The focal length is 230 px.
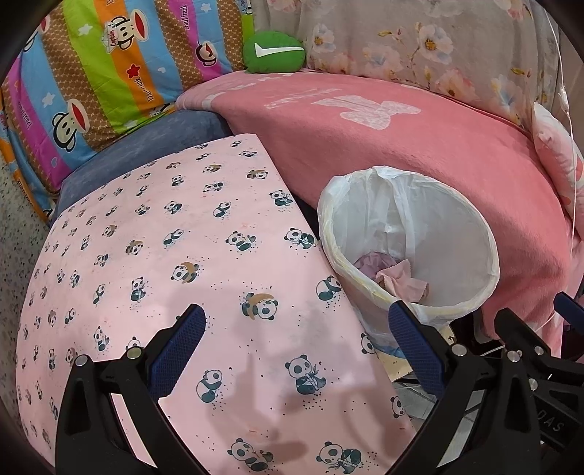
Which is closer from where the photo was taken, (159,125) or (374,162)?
(374,162)

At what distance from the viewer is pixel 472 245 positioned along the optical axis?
10.32 inches

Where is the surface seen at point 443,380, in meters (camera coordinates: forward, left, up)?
(0.054, -0.051, -0.049)

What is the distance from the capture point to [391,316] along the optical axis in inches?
4.05

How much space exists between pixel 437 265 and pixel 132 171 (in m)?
0.720

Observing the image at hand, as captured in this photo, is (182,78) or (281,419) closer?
(281,419)

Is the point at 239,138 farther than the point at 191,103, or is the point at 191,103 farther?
the point at 191,103

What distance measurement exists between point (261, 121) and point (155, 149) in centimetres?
37.6

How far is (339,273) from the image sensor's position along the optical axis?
21.6 centimetres

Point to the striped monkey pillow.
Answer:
(109,73)

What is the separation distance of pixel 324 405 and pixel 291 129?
1.658ft

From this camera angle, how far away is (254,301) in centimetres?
20.8

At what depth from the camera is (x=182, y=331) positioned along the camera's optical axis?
8.2 centimetres

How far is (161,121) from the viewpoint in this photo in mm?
766

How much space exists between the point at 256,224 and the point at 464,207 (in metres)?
0.310

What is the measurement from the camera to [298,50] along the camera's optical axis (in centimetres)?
90.7

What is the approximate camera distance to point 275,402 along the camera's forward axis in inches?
5.73

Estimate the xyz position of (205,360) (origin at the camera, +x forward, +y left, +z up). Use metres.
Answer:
(0.169, 0.082, -0.109)
